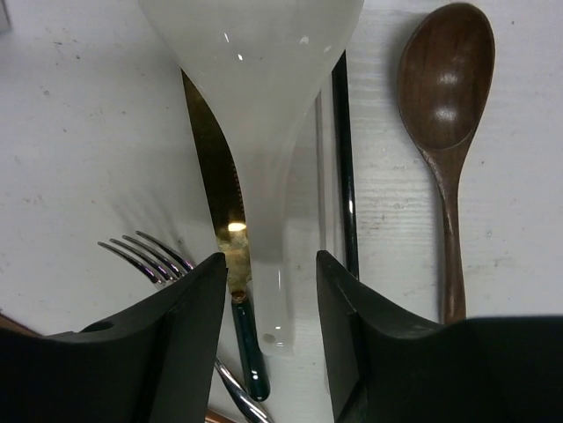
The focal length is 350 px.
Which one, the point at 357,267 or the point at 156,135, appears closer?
the point at 156,135

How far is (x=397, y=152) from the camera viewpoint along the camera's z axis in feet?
0.47

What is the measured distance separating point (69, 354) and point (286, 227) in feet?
0.40

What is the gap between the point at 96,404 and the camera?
0.176ft

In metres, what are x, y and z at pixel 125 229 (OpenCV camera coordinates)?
(-0.077, 0.008, 0.169)

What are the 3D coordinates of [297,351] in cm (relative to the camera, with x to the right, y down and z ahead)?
(0.9, 8.1, 20.6)

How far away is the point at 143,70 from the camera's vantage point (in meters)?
0.13

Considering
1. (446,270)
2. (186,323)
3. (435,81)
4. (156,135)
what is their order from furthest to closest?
(446,270)
(156,135)
(435,81)
(186,323)

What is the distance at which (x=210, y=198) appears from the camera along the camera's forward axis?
0.15 m

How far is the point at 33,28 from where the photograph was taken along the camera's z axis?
0.13 metres

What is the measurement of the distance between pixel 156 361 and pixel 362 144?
10.9cm

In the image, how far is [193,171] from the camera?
5.96 inches

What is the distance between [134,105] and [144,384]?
0.11 m

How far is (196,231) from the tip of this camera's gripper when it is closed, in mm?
42

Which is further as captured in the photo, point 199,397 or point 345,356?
point 199,397

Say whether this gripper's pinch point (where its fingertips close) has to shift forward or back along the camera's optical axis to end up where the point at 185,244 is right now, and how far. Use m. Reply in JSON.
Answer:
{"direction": "forward", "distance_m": 0.022}

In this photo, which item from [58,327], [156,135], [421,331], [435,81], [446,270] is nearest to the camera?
[421,331]

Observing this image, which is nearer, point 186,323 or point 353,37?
point 186,323

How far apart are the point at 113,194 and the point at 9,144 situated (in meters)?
0.05

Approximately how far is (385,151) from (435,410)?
114mm

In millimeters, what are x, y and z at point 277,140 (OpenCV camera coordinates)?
(-2, -29, 139)

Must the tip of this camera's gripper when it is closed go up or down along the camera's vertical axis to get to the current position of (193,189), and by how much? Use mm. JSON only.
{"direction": "up", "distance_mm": 30}

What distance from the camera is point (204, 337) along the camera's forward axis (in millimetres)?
109

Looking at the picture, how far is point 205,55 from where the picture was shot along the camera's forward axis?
0.406 ft

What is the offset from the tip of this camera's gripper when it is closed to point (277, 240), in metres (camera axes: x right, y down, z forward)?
(0.003, -0.007, 0.014)

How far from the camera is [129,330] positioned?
7.0cm

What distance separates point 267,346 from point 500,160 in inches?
5.72
